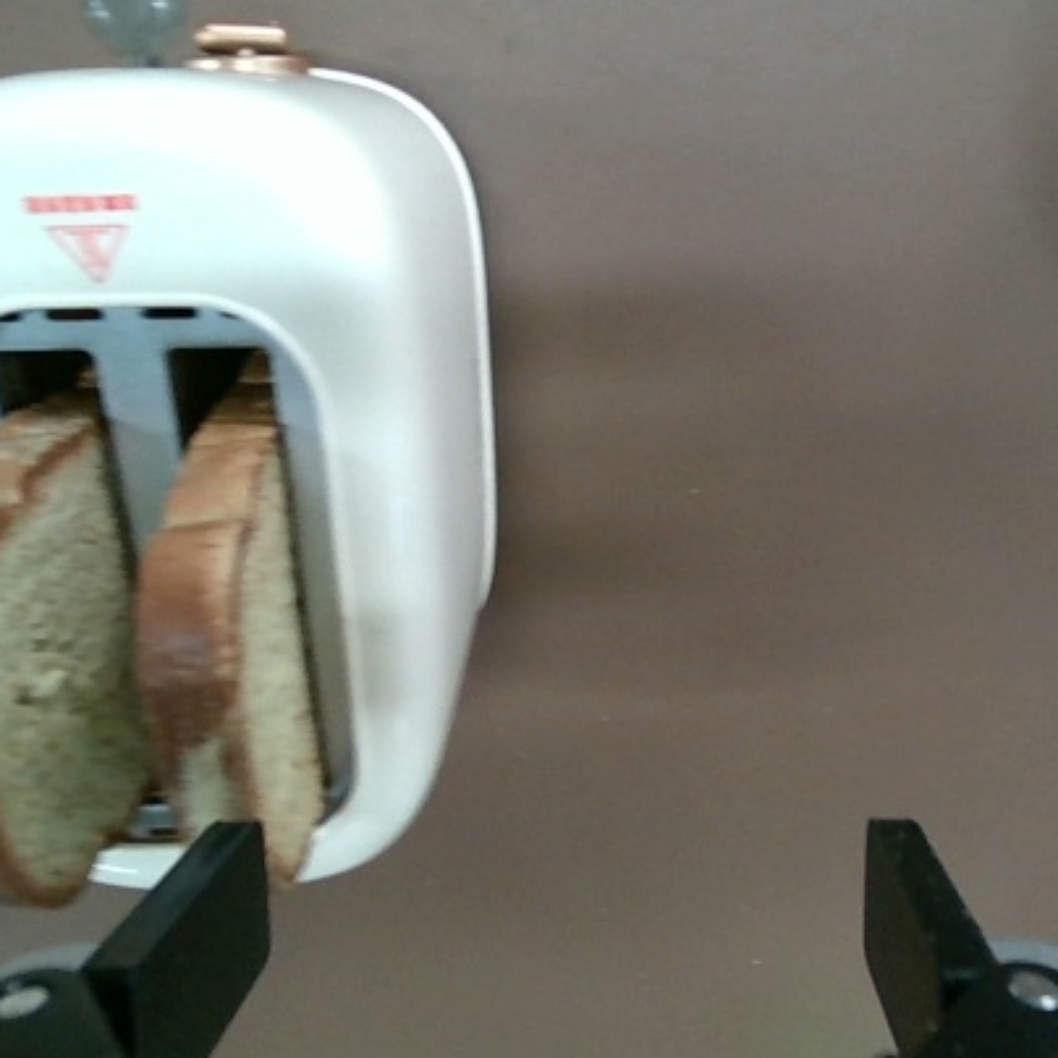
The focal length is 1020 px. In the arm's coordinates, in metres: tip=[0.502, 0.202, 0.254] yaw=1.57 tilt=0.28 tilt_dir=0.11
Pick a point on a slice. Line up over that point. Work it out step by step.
Slice: at (3, 705)
Where the gripper would land: (584, 378)
Offset right in the image: about -0.121 m
Offset up in the image: about -0.006 m
Image right, in the arm's axes = (cos(yaw), sin(yaw)) = (cos(1.57), sin(1.57)) = (0.001, 1.000)
Image up, in the arm's axes = (-sin(yaw), cos(yaw)) = (-1.000, 0.001)
Move = offset right * image right + offset up * image up = -0.121 * (0.001, 1.000) + (-0.006) * (-1.000, 0.001) = (0.006, -0.121) m
Target = tip + move = (0.502, 0.202) + (0.006, -0.121) = (0.508, 0.081) m
Length of the move = sqrt(0.006^2 + (-0.121)^2) = 0.121 m
Lined up already (within 0.02 m)? 0.121 >= 0.02, so no
